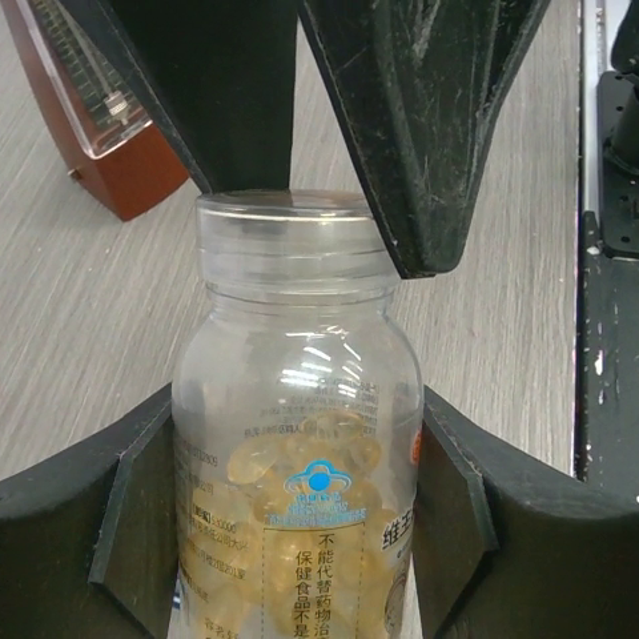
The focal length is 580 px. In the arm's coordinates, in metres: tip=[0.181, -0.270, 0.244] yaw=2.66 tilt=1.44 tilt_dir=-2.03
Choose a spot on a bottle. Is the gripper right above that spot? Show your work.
Bottle: at (298, 385)
Going straight down, the gripper lands at: (292, 391)
Offset right in the image ≈ 0.009 m
Offset up in the image ≈ -0.022 m
Image right, in the arm's axes = (cos(yaw), sin(yaw)) = (cos(2.66), sin(2.66)) = (-0.886, 0.463)
Image up, in the arm's axes = (-sin(yaw), cos(yaw)) = (-0.463, -0.886)
Move = offset right × image right + offset up × image up = 0.009 × (-0.886, 0.463) + (-0.022) × (-0.463, -0.886) = (0.002, 0.024) m
Target = tip + move = (0.181, -0.270) + (0.002, 0.024) = (0.183, -0.246) m
Length of the move = √(0.002² + 0.024²) = 0.024 m
Lined up (within 0.02 m)? 0.024 ≥ 0.02, so no
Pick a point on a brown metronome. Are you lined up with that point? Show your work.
Brown metronome: at (127, 167)
Going straight down, the gripper lands at: (292, 391)
Offset right in the image ≈ -0.169 m
Offset up in the image ≈ 0.293 m
Image right, in the arm's axes = (cos(yaw), sin(yaw)) = (cos(2.66), sin(2.66)) = (-0.886, 0.463)
Image up, in the arm's axes = (-sin(yaw), cos(yaw)) = (-0.463, -0.886)
Move = offset right × image right + offset up × image up = -0.169 × (-0.886, 0.463) + 0.293 × (-0.463, -0.886) = (0.014, -0.338) m
Target = tip + move = (0.181, -0.270) + (0.014, -0.338) = (0.195, -0.608) m
Length of the move = √(0.014² + (-0.338)²) = 0.338 m
Lined up (within 0.02 m)? 0.338 ≥ 0.02, so no
